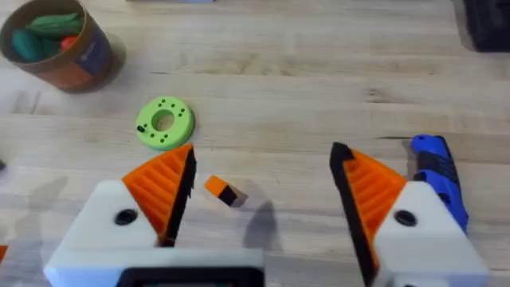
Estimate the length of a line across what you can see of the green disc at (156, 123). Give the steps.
Real span ≈ 9.1 cm
Endpoints: (136, 123), (194, 123)
Apparent span = 194 − 136 = 58 px
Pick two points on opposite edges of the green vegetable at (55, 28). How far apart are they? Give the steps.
Real span ≈ 3.4 cm
Endpoints: (54, 15), (56, 37)
Apparent span = √((56 − 54)² + (37 − 15)²) = 22 px
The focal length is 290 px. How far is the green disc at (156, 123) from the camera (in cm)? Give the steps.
Depth = focal length × real span / apparent span = 290 × 9.1 / 58 = 45.5 cm
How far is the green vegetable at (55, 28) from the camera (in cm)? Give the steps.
Depth = focal length × real span / apparent span = 290 × 3.4 / 22 = 44.8 cm
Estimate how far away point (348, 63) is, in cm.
48.8
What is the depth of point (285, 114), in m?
0.463
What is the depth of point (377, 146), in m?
0.432
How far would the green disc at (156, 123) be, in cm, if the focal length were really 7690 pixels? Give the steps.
Depth = focal length × real span / apparent span = 7690 × 9.1 / 58 = 1206.5 cm
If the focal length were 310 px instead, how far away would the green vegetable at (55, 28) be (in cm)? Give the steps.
Depth = focal length × real span / apparent span = 310 × 3.4 / 22 = 47.9 cm
